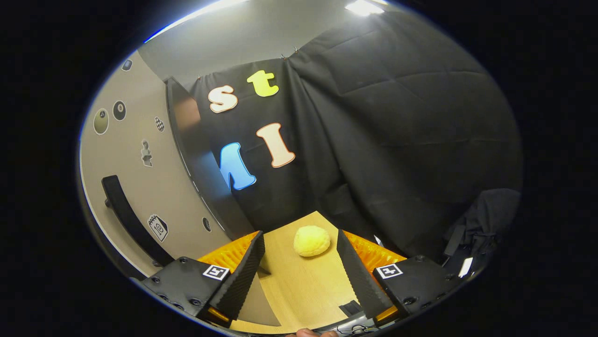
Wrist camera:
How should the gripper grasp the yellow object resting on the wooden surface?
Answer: Gently, from both sides
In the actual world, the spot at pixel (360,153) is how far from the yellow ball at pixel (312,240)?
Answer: Best guess: 55.2 cm.
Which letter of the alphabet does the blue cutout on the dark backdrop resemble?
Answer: The letter M
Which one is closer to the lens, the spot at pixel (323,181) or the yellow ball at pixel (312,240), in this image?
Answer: The yellow ball at pixel (312,240), it seems.
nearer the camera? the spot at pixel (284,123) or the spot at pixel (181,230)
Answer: The spot at pixel (181,230) is in front.
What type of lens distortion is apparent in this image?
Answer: Fisheye distortion
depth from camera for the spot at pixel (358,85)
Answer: About 62.2 cm.
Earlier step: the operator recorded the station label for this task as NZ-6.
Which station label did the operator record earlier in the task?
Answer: The recorded station label was NZ-6.
